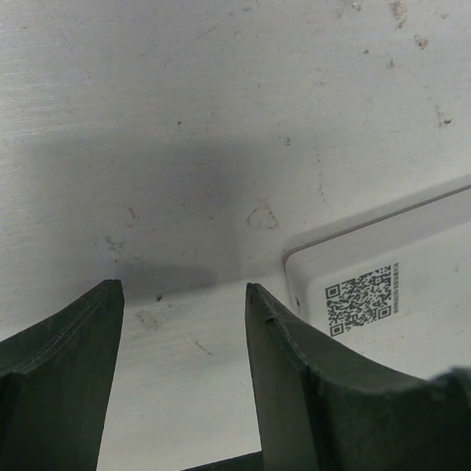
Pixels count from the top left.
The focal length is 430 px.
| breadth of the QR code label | 3 centimeters |
